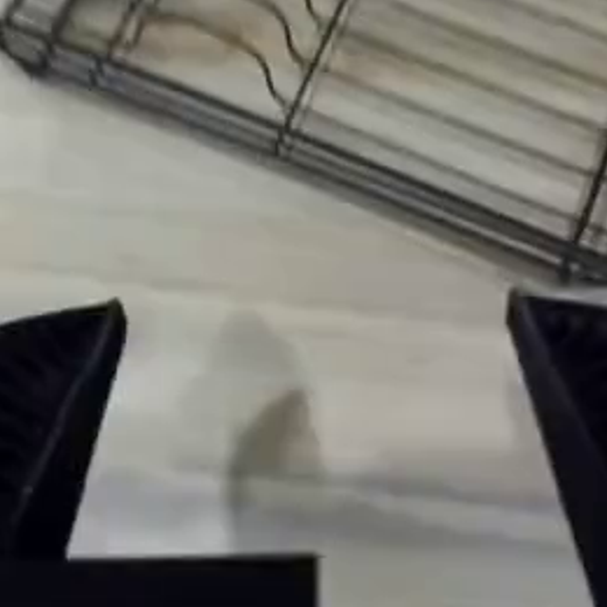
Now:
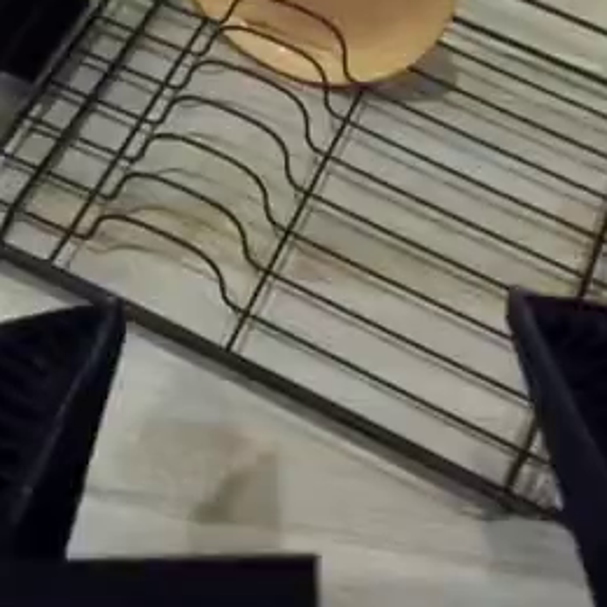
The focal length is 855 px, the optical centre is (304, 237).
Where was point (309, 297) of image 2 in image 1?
[360, 88]
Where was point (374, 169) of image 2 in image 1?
out of view
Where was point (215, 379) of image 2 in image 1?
[271, 174]
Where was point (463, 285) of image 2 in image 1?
[516, 70]
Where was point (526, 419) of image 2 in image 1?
[583, 193]
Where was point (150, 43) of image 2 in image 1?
out of view
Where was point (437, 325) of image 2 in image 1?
[489, 109]
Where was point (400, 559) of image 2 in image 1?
[462, 330]
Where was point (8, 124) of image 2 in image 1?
out of view
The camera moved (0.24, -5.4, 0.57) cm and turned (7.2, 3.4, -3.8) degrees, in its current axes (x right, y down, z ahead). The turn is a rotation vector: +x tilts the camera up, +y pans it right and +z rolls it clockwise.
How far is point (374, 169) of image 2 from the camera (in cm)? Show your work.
Same point in image 1: out of view, so can't triangulate
Estimated depth ≈ 51.6 cm
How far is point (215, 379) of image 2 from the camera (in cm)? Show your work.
Same point in image 1: (271, 174)
Lens distortion: small
With the camera's turn undone = (271, 174) rotated by (-7.2, -3.4, 3.8) degrees = (221, 278)
Parallax in y = 278 − 379 = -101 px
Pixels from centre = 278 − 237 = 41 px
Depth = (focal length × move down − pixels from centre × move ahead) / parallax = (855 × (-5.4) − 41 × 0.57) / (-101) = (-4617 − 23.37) / (-101) = -4640.37 / (-101) = 45.9 cm
